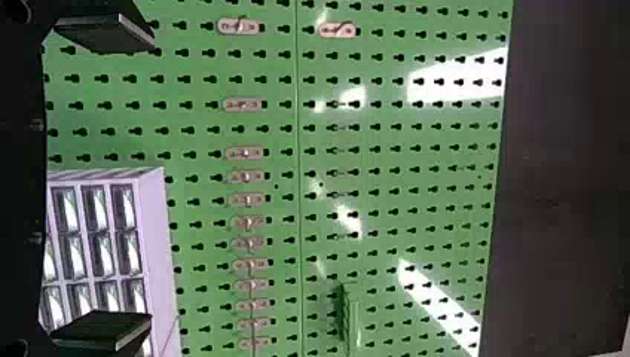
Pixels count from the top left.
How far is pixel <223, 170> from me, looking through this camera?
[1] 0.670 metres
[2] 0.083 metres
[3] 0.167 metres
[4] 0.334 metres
[1] 0.670 metres
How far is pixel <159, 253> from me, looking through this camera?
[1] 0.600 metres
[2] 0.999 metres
[1] 0.600 metres
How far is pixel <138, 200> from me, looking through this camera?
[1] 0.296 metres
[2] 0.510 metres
[2] 0.510 metres
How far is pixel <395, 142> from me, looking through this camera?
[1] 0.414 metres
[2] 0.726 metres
[2] 0.726 metres
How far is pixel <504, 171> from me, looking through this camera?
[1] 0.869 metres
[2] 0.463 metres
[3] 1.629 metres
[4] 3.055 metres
[1] 0.869 metres
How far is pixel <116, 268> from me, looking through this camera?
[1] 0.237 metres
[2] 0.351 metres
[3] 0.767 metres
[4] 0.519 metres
[4] 0.519 metres
